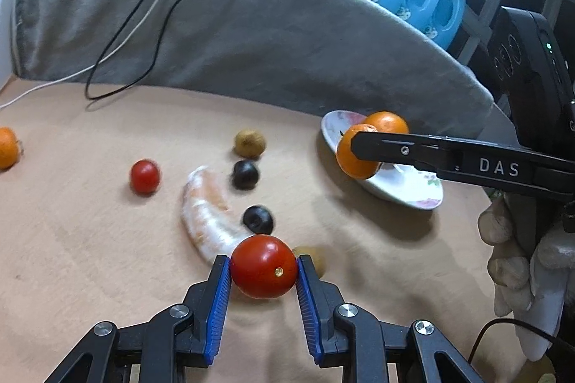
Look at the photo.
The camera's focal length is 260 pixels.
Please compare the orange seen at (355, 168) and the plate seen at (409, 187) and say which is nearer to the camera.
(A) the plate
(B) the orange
B
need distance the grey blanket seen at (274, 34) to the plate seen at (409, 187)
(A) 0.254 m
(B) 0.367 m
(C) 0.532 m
A
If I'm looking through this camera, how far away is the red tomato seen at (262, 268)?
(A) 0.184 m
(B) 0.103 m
B
